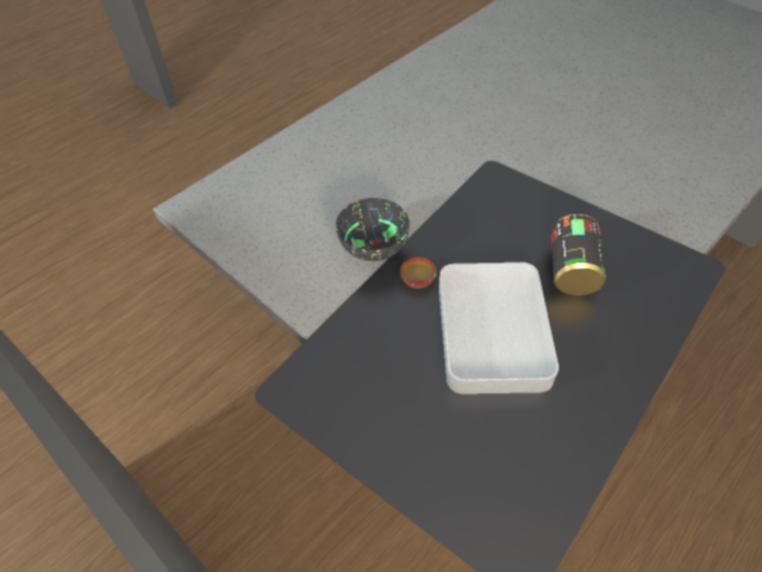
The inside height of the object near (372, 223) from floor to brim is 0.056 metres.
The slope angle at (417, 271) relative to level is 1 deg.
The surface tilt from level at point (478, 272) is 89 deg.
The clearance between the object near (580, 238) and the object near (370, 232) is 0.227 metres.
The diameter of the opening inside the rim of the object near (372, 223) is 0.116 metres.
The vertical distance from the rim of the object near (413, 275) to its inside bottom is 0.012 metres.
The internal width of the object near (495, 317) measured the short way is 0.145 metres.
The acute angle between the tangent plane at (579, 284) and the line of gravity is 0 deg.
